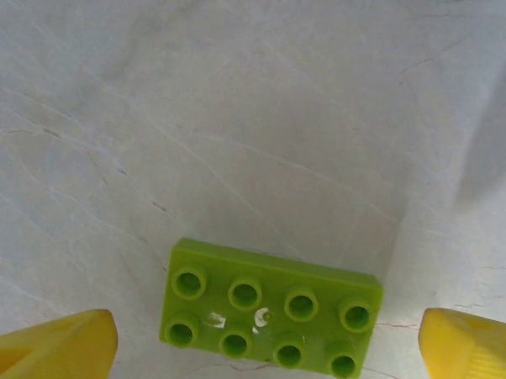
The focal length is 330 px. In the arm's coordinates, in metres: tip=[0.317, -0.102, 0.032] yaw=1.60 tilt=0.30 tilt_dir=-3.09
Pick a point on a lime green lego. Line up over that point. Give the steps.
Lime green lego: at (287, 313)
Going straight down, the gripper lands at: (266, 321)
Offset right in the image ≈ 0.005 m
Offset up in the image ≈ 0.004 m
Image right, in the arm's axes = (cos(yaw), sin(yaw)) = (cos(1.60), sin(1.60)) = (-0.029, 1.000)
Image up, in the arm's axes = (-sin(yaw), cos(yaw)) = (-1.000, -0.029)
Move = offset right · image right + offset up · image up = 0.005 · (-0.029, 1.000) + 0.004 · (-1.000, -0.029) = (-0.004, 0.005) m
Target = tip + move = (0.317, -0.102) + (-0.004, 0.005) = (0.313, -0.097) m
Distance to move = √((-0.004)² + 0.005²) = 0.006 m
Lined up before the move (within 0.02 m)? 0.006 < 0.02, so yes
